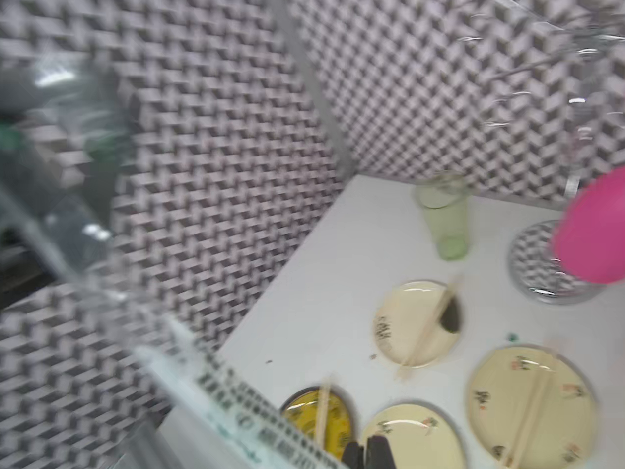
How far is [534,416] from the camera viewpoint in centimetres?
37.7

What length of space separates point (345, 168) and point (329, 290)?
1.165 feet

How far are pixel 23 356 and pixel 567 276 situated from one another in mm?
830

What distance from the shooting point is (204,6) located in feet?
1.990

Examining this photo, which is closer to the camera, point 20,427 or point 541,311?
point 541,311

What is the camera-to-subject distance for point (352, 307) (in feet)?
2.040

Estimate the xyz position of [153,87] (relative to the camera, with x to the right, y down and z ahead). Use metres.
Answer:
(-0.248, -0.213, 0.582)

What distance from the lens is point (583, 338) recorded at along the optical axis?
41.7cm

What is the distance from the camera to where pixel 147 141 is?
59.1cm

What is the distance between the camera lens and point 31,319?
0.532 metres

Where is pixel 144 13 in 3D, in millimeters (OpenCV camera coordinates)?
(-243, -300, 553)

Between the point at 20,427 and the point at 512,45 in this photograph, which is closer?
the point at 512,45

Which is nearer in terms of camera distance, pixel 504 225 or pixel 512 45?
pixel 512 45

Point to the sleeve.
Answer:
(256, 422)

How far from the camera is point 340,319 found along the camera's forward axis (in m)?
0.619

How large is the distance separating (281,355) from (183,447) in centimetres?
22.4

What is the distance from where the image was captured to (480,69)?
1.641 ft

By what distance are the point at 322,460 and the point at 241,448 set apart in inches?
0.75
